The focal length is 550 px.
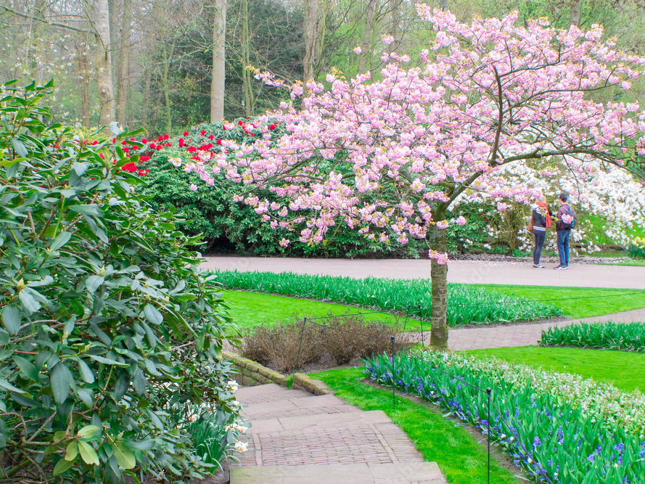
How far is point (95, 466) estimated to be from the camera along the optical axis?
2.07 m

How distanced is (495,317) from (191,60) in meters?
18.9

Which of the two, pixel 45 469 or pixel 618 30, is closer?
pixel 45 469

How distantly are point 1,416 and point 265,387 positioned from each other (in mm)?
4120

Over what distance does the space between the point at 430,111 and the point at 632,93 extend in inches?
831

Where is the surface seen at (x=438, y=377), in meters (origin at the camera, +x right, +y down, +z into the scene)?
(1.01, 1.18, 4.76)

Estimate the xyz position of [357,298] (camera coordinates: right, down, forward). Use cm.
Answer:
(62, 100, 969)

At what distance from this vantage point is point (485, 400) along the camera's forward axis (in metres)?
4.04

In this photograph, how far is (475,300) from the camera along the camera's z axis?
30.6ft

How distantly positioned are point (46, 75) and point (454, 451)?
27.5 metres

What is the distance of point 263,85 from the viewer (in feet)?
76.1

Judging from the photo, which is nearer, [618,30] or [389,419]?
[389,419]

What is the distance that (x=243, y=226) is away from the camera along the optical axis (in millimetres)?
14736

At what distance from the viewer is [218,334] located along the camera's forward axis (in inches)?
114

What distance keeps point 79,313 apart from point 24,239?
0.35 m

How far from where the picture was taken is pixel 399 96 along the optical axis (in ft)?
23.6

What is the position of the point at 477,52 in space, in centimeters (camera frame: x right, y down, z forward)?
(227, -277, 801)

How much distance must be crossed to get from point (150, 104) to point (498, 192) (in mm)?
22960

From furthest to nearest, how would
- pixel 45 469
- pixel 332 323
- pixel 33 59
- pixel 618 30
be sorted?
1. pixel 618 30
2. pixel 33 59
3. pixel 332 323
4. pixel 45 469

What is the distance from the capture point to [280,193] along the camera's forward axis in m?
7.82

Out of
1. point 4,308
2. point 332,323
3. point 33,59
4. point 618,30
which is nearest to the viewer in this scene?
point 4,308

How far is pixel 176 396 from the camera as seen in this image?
2.75m
